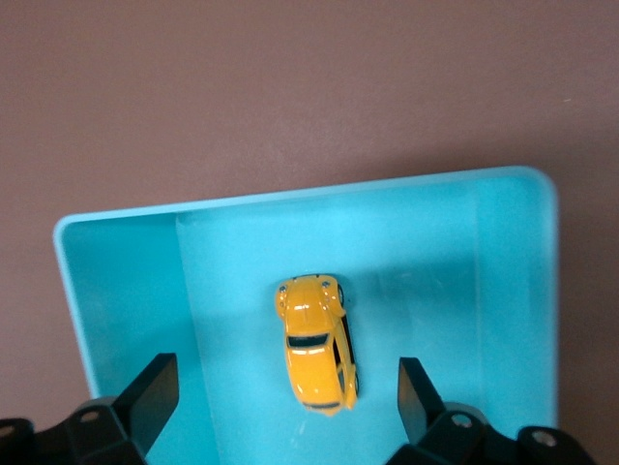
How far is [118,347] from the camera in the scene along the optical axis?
230 mm

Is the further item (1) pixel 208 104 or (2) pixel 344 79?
(1) pixel 208 104

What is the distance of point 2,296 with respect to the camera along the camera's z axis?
34.6cm

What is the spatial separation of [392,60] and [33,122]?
0.938 ft

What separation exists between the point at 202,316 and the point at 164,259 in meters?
0.059

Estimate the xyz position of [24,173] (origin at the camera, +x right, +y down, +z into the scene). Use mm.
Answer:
(-243, -53, 314)

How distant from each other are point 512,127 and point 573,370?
17.0 centimetres

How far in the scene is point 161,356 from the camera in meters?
0.146

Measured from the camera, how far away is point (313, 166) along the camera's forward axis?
10.36 inches

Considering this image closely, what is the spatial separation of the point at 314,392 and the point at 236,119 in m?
0.199

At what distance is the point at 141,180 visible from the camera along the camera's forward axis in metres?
0.293

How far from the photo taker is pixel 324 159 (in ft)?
0.856

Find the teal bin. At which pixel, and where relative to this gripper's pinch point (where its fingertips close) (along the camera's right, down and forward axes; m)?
[125,291], offset (-0.110, -0.027, 0.074)

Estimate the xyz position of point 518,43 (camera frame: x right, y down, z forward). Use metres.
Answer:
(0.124, -0.116, 0.224)

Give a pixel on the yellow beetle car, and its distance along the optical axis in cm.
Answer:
(316, 341), 25.4 cm

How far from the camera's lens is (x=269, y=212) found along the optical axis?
27.8cm

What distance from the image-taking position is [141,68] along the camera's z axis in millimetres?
275

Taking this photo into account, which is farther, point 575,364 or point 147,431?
point 575,364

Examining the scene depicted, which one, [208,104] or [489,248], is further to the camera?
[208,104]
